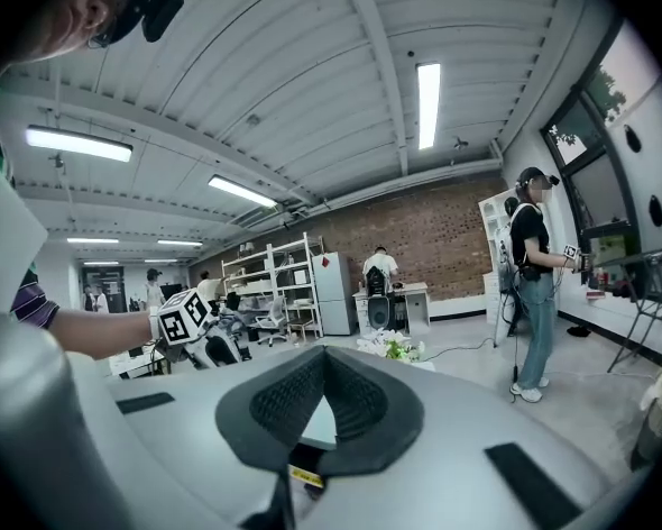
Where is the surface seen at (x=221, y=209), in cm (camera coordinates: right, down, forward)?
(-238.0, -121.7, 321.0)

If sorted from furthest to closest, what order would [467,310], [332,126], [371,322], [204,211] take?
[204,211]
[467,310]
[371,322]
[332,126]

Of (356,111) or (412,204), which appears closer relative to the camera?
(356,111)

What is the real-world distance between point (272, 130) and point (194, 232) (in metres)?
3.95

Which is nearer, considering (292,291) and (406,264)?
(406,264)

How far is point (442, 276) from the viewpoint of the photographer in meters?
2.77

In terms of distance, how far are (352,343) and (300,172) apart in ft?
9.68

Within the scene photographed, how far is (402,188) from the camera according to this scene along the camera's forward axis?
114.17 inches

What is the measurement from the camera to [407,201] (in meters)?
2.97

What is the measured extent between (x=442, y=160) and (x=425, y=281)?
2.31 metres

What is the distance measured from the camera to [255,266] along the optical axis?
14.225 ft

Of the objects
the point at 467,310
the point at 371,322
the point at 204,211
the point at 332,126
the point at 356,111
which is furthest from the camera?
the point at 204,211

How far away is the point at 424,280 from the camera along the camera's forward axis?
2.90 m

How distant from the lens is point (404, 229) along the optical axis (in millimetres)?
3020

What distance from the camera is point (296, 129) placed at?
1.71 metres

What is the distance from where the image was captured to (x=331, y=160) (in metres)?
2.42

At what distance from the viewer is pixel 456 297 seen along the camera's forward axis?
2.67 meters

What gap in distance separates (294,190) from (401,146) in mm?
1918

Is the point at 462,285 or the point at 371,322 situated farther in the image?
the point at 462,285

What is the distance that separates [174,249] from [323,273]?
5.01 meters

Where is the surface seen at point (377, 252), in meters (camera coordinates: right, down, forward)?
(0.696, -0.193, 2.483)

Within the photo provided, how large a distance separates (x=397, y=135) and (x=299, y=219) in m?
2.65

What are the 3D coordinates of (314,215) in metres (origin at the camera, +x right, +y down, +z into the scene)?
(-0.356, -1.101, 3.632)
